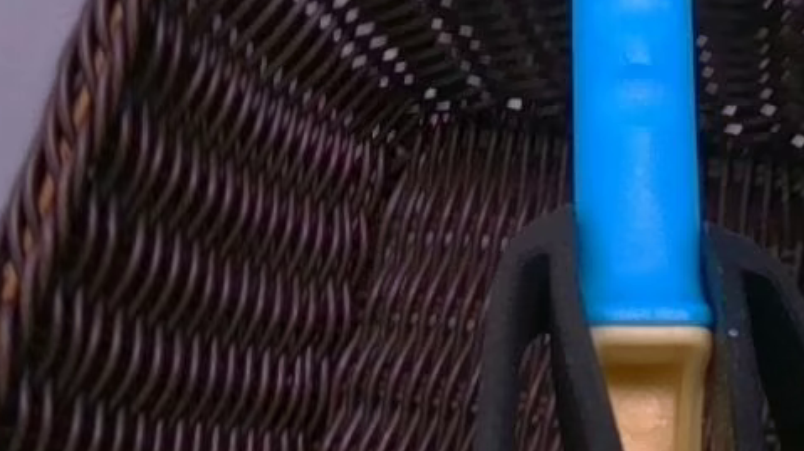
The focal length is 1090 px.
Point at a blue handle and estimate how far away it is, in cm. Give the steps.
Pixel: (636, 126)
Endpoints: (572, 51), (691, 44)
Size in the image = √((691 - 572)² + (51 - 44)²) = 119 px
Physical size ≈ 1.4 cm
Distance from the camera = focal length · physical size / size in the image = 1090 · 1.4 / 119 = 12.8 cm
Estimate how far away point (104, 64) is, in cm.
23.6
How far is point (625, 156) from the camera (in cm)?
12.2
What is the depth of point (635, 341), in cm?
11.6
